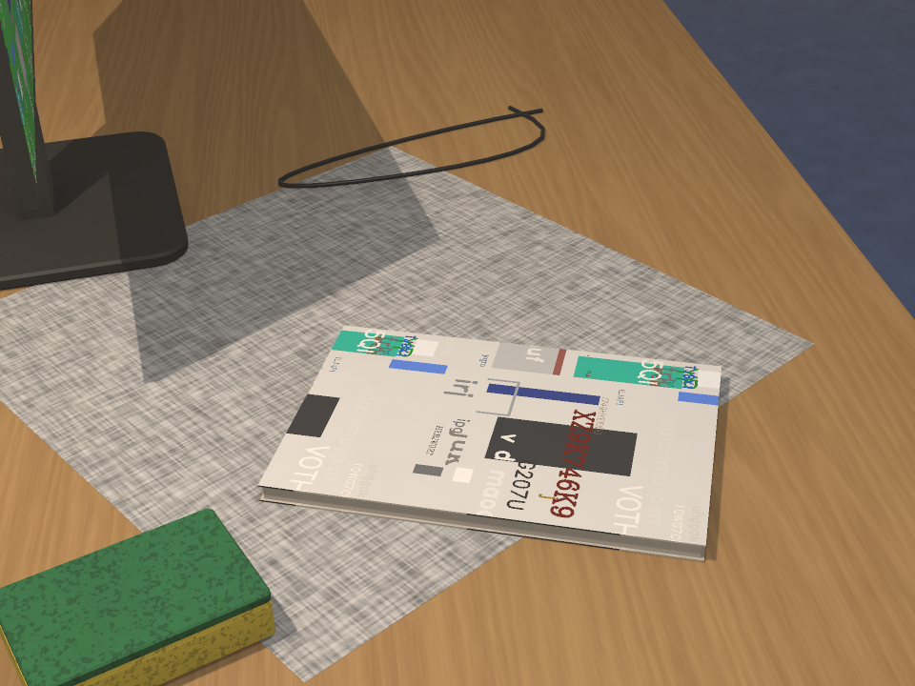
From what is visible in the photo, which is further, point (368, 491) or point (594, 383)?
point (594, 383)

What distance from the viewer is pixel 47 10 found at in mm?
1360

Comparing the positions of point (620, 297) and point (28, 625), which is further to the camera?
point (620, 297)

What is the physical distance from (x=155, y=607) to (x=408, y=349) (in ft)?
0.849

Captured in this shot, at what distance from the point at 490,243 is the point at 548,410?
21.9cm

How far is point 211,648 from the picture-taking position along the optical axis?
59.0 cm

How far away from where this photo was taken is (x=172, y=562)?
0.612 meters

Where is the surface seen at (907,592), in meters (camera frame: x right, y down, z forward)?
(0.220, 0.122, 0.628)

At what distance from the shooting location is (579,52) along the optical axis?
4.045 feet

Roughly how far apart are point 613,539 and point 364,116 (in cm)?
57.1

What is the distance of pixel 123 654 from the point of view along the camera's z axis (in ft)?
1.851

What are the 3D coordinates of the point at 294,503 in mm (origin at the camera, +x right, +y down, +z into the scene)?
(-87, 86, 688)

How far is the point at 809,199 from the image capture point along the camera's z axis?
97.3cm

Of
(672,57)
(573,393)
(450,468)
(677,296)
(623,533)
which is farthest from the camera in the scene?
(672,57)

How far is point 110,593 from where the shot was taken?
0.595 m

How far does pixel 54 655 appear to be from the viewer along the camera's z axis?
22.21 inches

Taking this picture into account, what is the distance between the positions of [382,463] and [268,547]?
0.258ft
